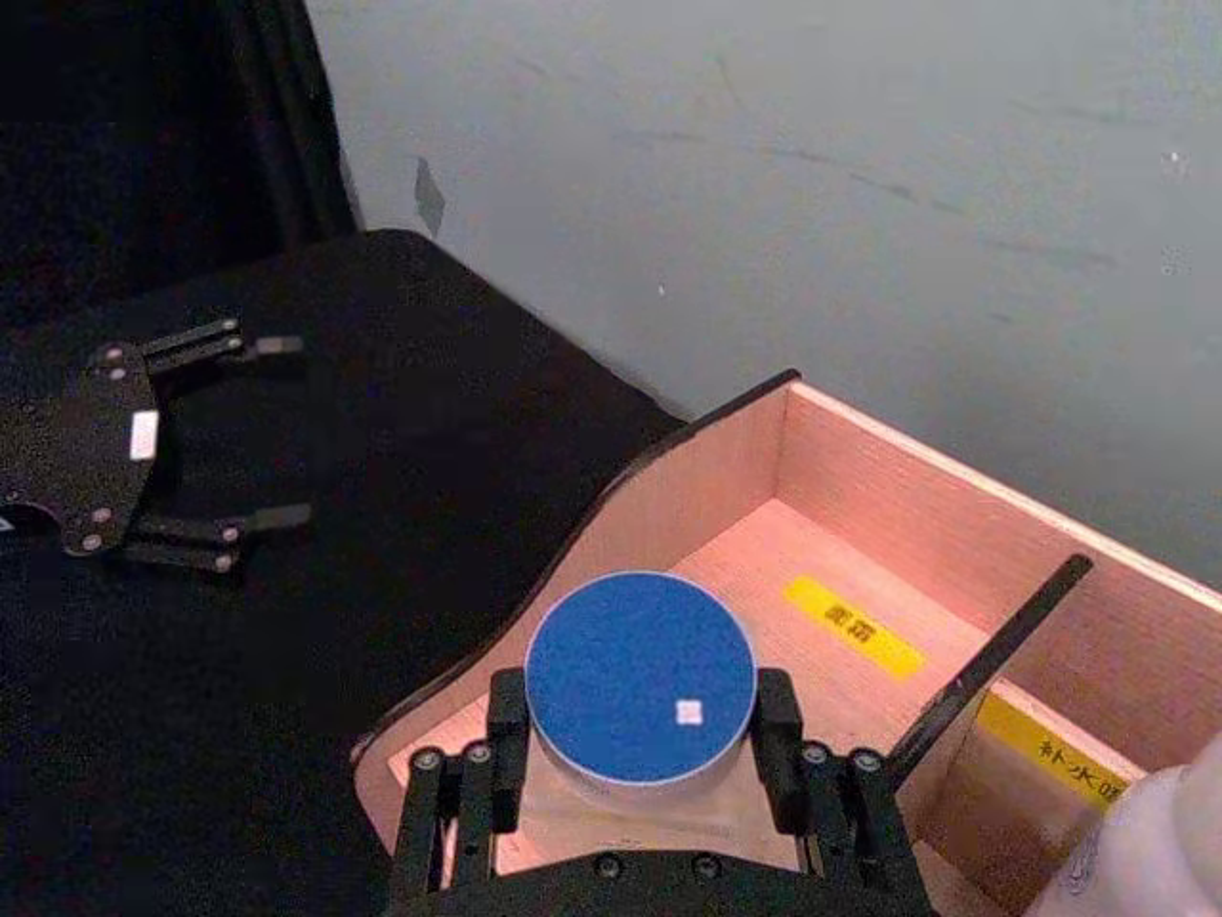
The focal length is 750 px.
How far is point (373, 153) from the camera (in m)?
0.764
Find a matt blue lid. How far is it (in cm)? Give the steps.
Location: (640, 677)
Edges: (526, 679), (757, 679)
Span in the image = 757 - 526 = 231 px
Real span: about 4.5 cm
Depth = focal length * real span / span in the image = 750 * 4.5 / 231 = 14.6 cm
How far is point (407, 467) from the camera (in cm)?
46.1
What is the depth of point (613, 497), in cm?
23.2
